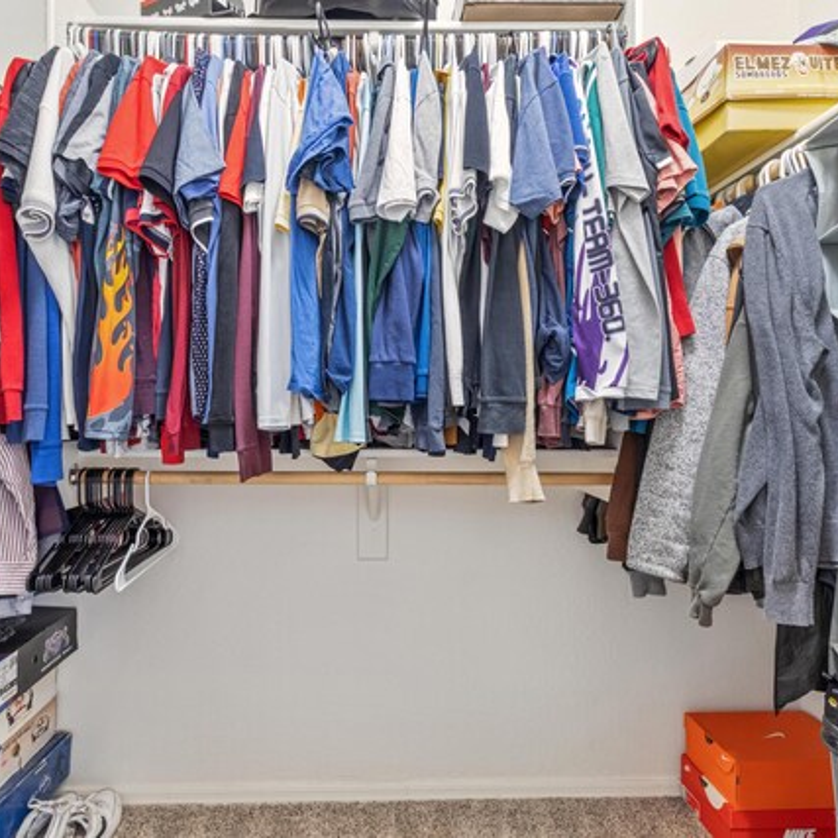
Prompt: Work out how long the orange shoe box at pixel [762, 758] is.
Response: 0.31m

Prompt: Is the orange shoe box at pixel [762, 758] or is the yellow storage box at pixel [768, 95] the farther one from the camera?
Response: The orange shoe box

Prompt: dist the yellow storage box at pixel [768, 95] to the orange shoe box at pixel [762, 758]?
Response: 1.29m

